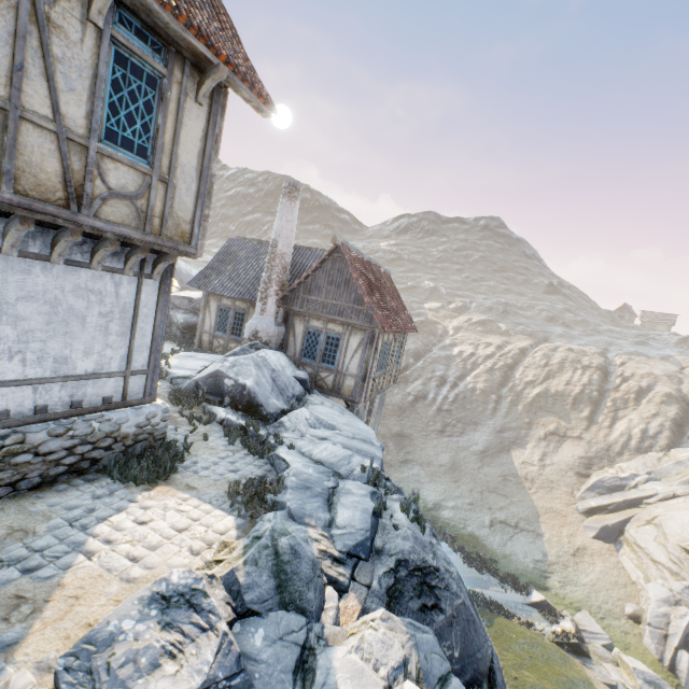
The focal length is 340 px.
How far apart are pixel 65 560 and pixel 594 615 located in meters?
23.8

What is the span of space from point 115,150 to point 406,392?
36.2 m

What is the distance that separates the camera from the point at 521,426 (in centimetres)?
3456

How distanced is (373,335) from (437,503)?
59.8 ft

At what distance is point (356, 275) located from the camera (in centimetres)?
1312

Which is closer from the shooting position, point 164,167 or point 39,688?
point 39,688

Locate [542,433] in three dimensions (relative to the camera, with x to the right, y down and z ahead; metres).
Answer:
(19.23, 8.64, 33.53)

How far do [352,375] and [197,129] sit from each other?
31.2 feet

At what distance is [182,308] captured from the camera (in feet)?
63.8

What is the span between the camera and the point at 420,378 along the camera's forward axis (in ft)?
134

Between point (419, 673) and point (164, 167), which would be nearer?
point (419, 673)

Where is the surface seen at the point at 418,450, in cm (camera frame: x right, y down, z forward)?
(675, 971, 3155)

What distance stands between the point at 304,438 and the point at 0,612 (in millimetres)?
5757

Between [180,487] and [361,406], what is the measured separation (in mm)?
8764

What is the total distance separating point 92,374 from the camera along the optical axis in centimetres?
573

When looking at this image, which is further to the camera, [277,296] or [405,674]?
[277,296]

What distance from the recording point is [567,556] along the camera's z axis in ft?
70.3

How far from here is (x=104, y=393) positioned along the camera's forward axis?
6.02 m

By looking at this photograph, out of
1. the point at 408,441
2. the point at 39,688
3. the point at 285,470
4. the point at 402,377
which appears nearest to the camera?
the point at 39,688

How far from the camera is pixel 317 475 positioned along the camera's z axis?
6719 mm

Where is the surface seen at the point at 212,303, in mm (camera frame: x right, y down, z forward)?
(-6376, -2004, 16656)

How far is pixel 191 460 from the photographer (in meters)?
6.95

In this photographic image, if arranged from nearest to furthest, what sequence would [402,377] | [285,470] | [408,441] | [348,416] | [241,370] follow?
[285,470], [241,370], [348,416], [408,441], [402,377]
